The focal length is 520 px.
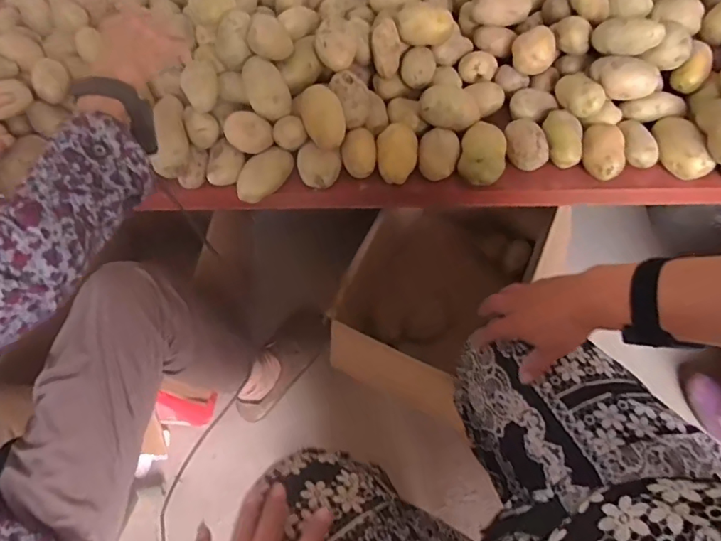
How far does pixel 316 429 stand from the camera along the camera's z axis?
978 millimetres

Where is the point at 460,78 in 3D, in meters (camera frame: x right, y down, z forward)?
(0.151, -0.293, 0.761)

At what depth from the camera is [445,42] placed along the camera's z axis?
2.543 feet

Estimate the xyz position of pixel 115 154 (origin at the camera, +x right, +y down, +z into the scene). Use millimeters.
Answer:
(-236, -114, 493)

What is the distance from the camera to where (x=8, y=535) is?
0.542 metres

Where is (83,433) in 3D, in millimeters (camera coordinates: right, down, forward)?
(-304, 175, 587)

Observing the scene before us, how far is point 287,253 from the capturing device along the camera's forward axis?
1.043m

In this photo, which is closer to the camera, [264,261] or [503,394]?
[503,394]

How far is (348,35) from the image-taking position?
68.9 cm

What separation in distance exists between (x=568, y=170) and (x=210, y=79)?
514 millimetres

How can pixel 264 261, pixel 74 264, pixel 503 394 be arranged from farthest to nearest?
pixel 264 261 → pixel 503 394 → pixel 74 264

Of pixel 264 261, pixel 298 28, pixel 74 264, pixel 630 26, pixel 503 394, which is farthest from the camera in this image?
pixel 264 261

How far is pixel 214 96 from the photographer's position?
71.4 cm

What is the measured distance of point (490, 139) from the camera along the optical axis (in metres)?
0.687

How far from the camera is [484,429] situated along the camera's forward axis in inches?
23.66

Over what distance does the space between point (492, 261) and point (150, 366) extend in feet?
2.229

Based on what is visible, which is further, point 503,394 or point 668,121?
point 668,121

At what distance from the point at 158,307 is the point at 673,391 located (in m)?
0.877

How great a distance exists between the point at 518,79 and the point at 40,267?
0.655 metres

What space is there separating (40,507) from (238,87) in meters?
0.565

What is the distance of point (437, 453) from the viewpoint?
0.952 metres

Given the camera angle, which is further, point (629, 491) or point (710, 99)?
point (710, 99)

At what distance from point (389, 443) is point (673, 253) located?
0.684 m
